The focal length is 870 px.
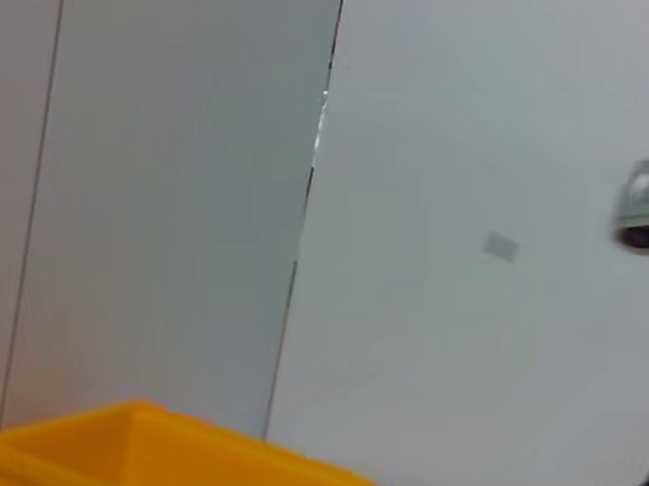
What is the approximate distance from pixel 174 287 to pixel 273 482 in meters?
0.190

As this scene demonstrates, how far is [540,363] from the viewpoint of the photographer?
815mm

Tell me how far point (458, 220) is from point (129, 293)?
35.0 centimetres

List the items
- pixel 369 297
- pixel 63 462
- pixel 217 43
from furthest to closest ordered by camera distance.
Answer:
pixel 369 297 → pixel 217 43 → pixel 63 462

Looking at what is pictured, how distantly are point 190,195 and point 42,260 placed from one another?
167 mm

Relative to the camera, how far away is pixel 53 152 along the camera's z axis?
0.508 meters

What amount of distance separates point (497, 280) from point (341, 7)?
1.005ft

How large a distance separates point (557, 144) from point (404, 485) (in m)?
0.357

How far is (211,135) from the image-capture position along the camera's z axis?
67.6cm

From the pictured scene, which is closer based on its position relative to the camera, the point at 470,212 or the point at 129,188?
the point at 129,188

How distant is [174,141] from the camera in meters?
0.627

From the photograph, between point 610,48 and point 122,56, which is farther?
point 610,48

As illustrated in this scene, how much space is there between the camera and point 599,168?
797mm

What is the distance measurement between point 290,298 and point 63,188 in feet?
1.287

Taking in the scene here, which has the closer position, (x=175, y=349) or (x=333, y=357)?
(x=175, y=349)

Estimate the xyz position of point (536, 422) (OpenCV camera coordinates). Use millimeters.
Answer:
(195, 166, 817)

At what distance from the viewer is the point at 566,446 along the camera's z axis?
0.810 meters

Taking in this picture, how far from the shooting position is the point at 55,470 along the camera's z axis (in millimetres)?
452

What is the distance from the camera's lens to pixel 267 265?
32.42 inches

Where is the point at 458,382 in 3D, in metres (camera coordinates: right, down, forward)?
(0.128, 0.133, 0.837)

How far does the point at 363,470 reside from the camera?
0.867m

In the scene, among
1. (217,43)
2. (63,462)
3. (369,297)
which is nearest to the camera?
(63,462)

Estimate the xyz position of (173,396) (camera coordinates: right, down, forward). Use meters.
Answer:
(-0.122, 0.124, 0.699)
